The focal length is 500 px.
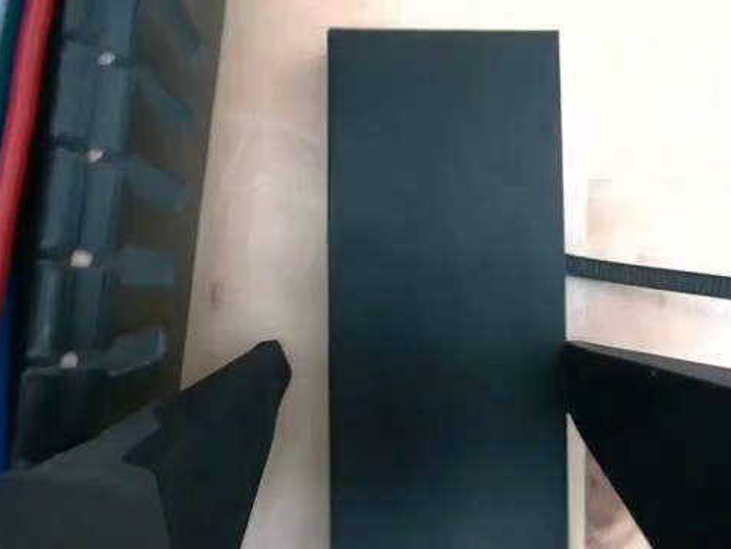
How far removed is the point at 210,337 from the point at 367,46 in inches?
2.65

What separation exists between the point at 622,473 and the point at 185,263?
0.089 metres

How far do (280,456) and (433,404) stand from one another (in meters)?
0.034

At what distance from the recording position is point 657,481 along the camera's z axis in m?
0.073

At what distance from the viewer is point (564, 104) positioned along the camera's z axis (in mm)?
107

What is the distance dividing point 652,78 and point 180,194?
103 mm

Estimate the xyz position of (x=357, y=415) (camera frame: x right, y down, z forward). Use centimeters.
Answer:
(-0.2, 2.8, 9.8)

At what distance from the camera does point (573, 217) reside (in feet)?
0.350

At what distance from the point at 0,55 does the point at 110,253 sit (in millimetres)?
56

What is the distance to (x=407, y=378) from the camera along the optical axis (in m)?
0.098

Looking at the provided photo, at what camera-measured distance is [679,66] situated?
0.351 ft

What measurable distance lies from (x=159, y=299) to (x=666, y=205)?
10.6 cm

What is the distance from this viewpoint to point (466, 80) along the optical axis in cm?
9.6

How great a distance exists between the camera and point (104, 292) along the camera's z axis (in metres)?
0.074

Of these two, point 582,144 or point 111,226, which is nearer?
point 111,226

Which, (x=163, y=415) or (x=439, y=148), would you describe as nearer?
(x=163, y=415)

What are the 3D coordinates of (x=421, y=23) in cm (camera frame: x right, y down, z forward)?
(1.2, -5.5, 10.9)

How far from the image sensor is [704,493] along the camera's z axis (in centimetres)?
6.5

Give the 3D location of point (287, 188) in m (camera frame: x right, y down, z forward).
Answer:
(-0.017, -0.019, 0.107)

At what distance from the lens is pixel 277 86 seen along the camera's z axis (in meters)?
0.107
